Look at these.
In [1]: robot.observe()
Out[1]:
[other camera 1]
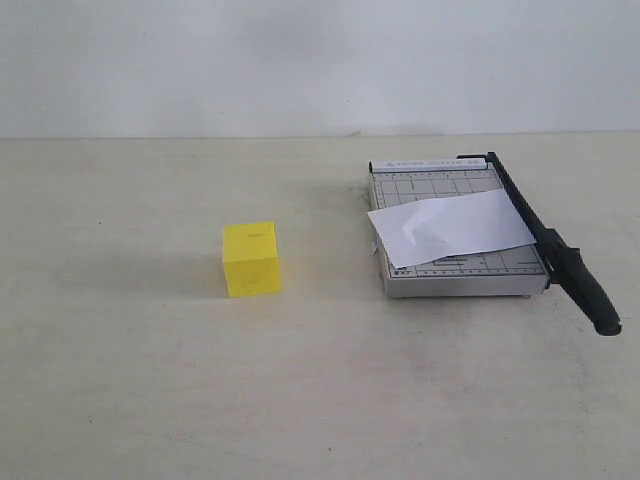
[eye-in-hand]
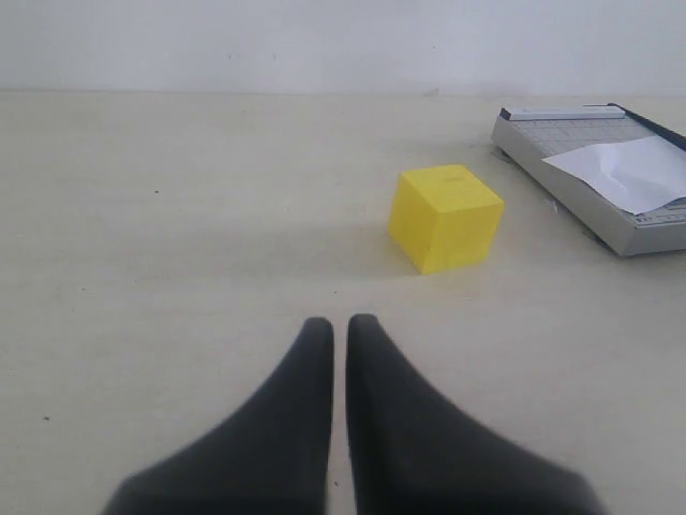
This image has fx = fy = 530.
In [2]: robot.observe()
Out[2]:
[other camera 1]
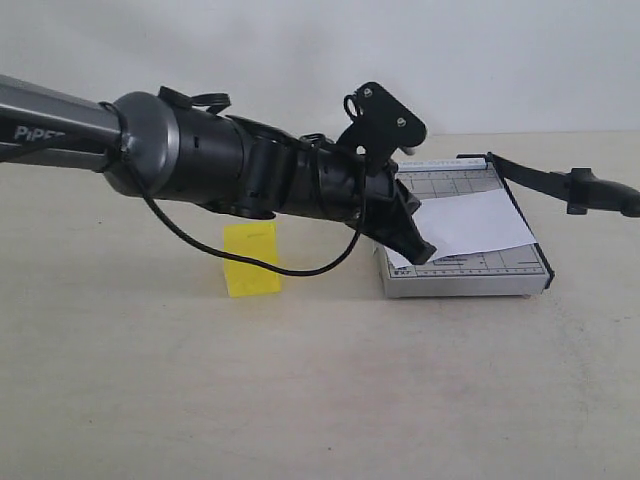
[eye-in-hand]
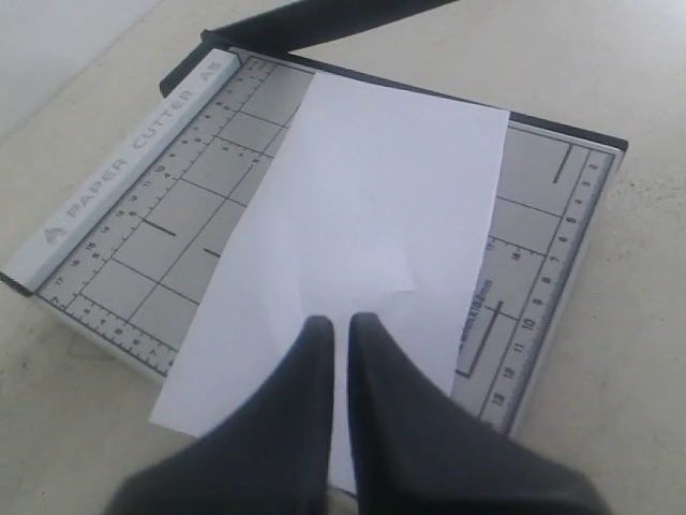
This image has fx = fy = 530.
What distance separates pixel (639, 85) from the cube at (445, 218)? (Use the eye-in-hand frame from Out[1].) around 0.594m
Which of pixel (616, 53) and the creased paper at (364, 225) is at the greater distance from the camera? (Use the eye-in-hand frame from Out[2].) pixel (616, 53)
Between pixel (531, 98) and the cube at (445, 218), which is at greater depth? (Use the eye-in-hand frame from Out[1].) pixel (531, 98)
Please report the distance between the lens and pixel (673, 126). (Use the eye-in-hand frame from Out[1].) around 0.729m
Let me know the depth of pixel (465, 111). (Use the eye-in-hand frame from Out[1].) around 0.686m
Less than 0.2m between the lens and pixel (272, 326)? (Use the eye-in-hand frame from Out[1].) no
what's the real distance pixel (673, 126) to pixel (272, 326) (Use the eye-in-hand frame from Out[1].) around 0.666m
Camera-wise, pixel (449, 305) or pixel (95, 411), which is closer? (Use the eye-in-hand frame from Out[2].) pixel (449, 305)
